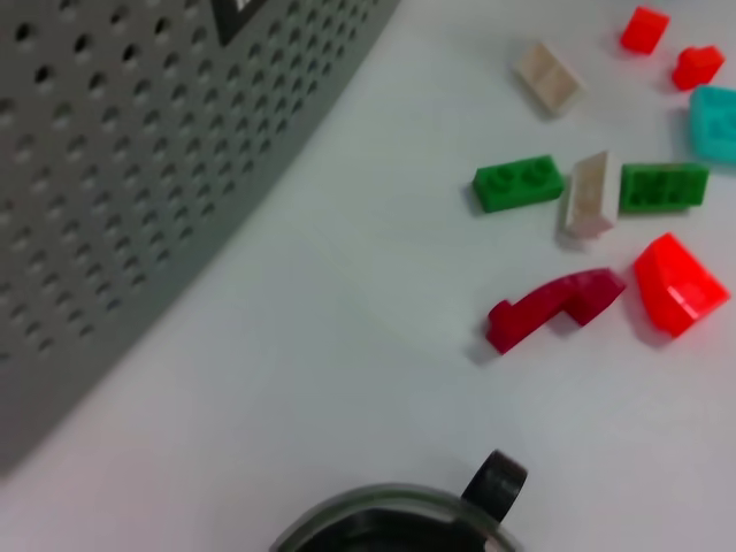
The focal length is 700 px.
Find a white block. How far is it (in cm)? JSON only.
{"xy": [596, 175], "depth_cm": 27.0}
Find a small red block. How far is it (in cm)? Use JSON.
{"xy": [681, 292], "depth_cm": 24.6}
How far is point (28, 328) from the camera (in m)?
0.169
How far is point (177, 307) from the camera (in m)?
0.244
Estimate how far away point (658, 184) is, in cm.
27.6
